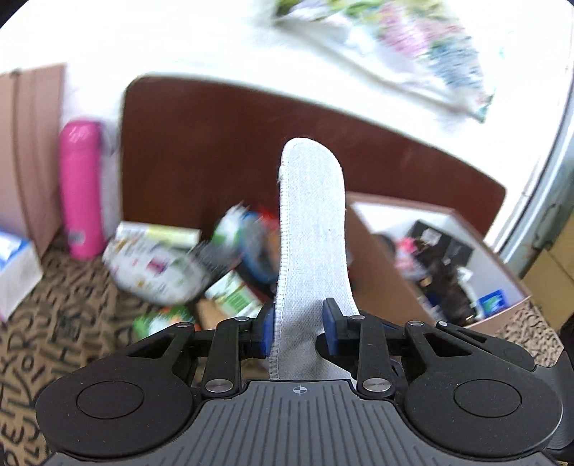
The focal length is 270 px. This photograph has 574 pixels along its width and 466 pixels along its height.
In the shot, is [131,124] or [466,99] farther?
[466,99]

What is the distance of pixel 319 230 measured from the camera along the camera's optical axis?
161 mm

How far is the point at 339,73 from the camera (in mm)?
341

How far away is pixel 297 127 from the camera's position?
35.7 centimetres

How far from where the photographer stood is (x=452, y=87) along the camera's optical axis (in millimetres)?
362

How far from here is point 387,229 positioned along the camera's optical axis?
493 millimetres

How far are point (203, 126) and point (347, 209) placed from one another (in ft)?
0.787

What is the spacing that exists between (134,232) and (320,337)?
29.4cm

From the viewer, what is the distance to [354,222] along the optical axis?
380 mm

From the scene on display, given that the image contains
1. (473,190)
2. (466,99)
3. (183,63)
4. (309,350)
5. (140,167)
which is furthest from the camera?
(473,190)

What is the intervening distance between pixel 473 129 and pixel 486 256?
28.4cm

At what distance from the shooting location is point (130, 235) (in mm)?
297

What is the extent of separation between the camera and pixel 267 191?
405mm

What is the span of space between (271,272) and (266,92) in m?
0.241

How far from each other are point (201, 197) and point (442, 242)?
1.395 feet

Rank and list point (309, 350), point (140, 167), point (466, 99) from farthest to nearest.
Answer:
point (466, 99) → point (140, 167) → point (309, 350)

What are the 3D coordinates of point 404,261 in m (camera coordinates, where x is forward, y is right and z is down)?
(0.390, 0.164, 0.027)

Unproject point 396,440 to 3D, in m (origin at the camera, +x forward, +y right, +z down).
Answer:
(0.042, 0.020, 0.040)

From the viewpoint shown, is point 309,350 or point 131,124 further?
point 131,124

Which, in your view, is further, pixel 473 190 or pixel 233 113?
pixel 473 190

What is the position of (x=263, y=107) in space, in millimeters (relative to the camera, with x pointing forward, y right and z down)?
(328, -47, -186)

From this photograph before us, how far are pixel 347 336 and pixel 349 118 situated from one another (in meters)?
0.354

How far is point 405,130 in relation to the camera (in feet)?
1.418
